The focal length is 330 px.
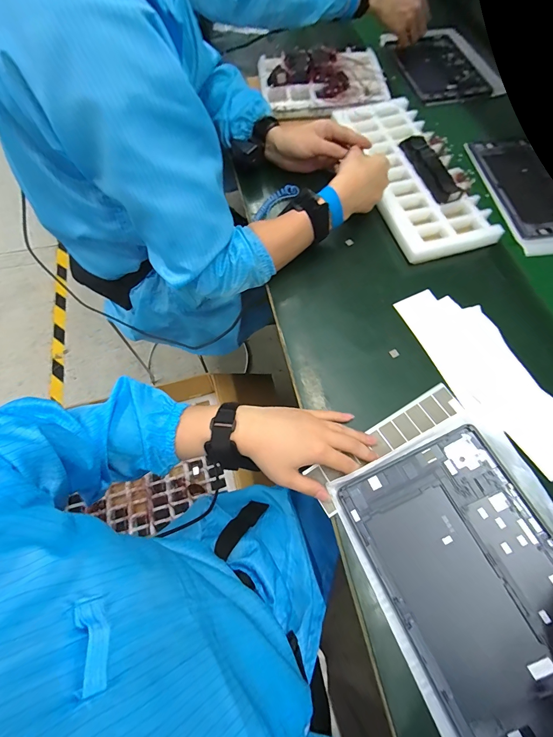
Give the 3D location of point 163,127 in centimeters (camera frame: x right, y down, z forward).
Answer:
(-11.7, -24.9, 34.2)

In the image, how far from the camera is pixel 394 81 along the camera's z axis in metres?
0.657

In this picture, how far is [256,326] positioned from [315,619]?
56.0 cm

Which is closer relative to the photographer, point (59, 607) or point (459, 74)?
point (59, 607)

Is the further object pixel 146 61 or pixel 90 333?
pixel 90 333

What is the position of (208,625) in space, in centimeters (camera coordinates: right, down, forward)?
(-4.8, 18.3, 23.6)

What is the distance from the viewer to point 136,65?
30.6 cm

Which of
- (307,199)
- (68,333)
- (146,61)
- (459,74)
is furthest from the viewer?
(68,333)

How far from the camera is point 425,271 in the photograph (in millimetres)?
523

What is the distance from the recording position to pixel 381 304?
0.498 meters

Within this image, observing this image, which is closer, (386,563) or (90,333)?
(386,563)

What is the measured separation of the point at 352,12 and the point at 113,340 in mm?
1192

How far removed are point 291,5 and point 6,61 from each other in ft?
2.143

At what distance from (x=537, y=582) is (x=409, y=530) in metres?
0.115

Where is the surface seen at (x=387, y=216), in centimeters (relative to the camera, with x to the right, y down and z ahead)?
(17.9, -24.5, 53.5)

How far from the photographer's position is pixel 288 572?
45.0cm

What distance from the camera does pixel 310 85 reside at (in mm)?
670

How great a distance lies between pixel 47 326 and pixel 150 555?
1.354 metres

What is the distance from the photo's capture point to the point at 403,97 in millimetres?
655

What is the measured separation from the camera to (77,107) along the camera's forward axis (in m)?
0.315

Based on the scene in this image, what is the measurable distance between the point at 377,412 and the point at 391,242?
0.289 metres

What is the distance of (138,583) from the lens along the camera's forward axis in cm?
20.1

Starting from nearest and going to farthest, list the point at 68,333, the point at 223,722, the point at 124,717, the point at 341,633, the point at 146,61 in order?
the point at 124,717, the point at 223,722, the point at 146,61, the point at 341,633, the point at 68,333
